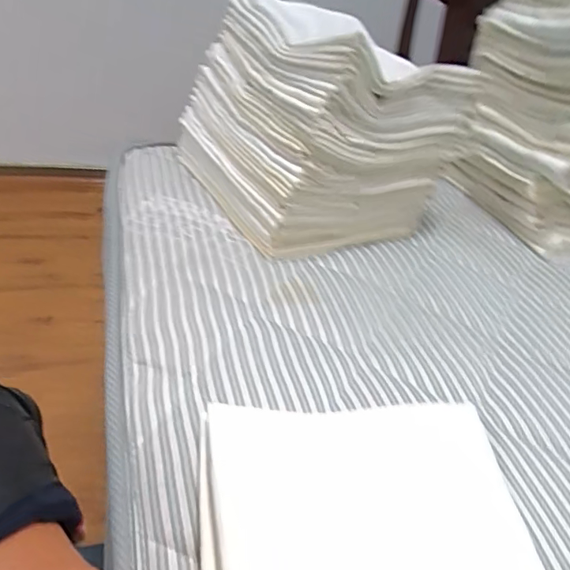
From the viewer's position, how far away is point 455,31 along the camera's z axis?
1095 millimetres

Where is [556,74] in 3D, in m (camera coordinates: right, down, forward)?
(0.277, -0.215, 0.523)

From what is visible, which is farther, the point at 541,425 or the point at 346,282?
the point at 346,282

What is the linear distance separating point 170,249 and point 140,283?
50 millimetres

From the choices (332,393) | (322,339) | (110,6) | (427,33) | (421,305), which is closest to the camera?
(332,393)

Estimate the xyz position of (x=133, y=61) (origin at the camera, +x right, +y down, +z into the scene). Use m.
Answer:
(-0.213, -0.314, 0.703)

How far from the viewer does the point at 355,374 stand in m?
0.419

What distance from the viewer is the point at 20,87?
824mm

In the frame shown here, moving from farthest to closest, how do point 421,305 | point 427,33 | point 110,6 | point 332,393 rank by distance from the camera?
point 427,33 > point 110,6 > point 421,305 > point 332,393

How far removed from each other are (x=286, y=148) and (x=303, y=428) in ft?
0.861

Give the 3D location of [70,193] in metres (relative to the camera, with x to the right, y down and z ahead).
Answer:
(-0.752, -0.322, 1.748)

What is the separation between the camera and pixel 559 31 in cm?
50.2

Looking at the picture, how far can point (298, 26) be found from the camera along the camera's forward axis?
22.79 inches

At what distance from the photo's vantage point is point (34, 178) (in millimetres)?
1744

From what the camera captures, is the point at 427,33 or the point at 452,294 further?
the point at 427,33

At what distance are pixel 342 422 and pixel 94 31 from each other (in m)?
0.572

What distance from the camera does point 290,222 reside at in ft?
1.631

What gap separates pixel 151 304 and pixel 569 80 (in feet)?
1.518

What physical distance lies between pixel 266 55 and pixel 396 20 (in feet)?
2.222

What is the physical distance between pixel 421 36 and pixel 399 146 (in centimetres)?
82.4

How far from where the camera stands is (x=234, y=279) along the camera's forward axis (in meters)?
0.485

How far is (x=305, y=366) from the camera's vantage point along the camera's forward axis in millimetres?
416

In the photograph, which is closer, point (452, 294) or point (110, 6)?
point (452, 294)
